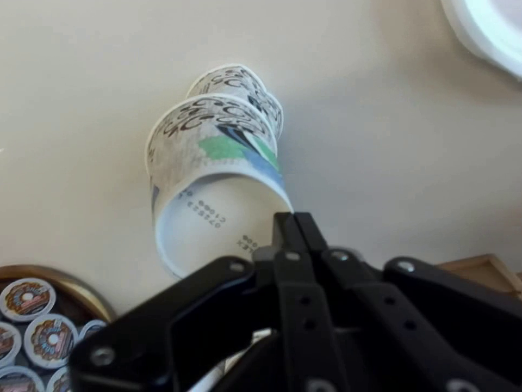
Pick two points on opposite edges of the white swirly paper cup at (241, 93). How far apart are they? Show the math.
Actual size ≈ 7.3 cm
Opposite edges: (202, 75), (282, 112)
Size in the image = √((282 − 202)² + (112 − 75)²) = 88 px
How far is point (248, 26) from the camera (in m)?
0.314
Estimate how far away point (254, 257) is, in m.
0.141
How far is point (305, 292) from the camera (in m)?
0.101
